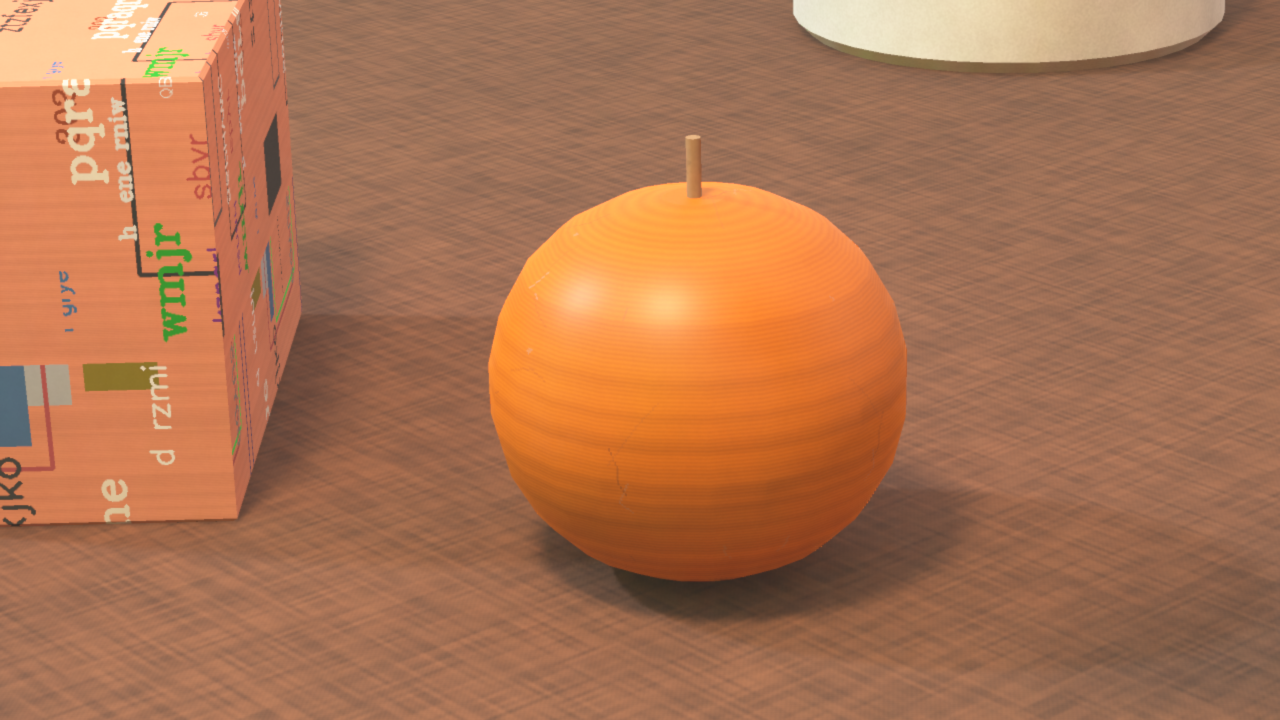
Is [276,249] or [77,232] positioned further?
[276,249]

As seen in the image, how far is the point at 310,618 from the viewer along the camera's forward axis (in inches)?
19.64

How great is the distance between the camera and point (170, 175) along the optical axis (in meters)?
0.515

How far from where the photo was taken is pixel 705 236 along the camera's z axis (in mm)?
482

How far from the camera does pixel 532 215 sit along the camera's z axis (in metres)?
0.706

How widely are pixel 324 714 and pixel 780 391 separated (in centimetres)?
8.8

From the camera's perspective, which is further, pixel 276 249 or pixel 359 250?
pixel 359 250

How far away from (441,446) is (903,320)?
0.114 metres

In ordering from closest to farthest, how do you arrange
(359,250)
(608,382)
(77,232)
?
(608,382)
(77,232)
(359,250)

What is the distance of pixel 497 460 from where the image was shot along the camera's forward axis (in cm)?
56.2

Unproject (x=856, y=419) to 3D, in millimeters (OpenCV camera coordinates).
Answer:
(35, 10, 482)

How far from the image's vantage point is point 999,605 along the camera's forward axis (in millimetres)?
496

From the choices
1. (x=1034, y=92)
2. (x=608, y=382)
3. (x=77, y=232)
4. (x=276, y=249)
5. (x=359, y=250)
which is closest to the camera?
(x=608, y=382)

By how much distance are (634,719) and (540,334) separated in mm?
66

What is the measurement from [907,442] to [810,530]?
0.264ft

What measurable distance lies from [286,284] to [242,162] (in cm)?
6.5

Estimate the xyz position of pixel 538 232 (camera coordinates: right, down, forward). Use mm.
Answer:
(-24, -30, 693)

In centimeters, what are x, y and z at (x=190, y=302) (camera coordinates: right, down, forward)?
(-7.9, -1.0, 52.3)

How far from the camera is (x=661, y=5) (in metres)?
0.900

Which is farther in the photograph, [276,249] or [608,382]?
[276,249]

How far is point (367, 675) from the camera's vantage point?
0.478 meters

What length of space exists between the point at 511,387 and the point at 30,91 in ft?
0.325

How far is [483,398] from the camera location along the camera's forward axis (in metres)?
0.593
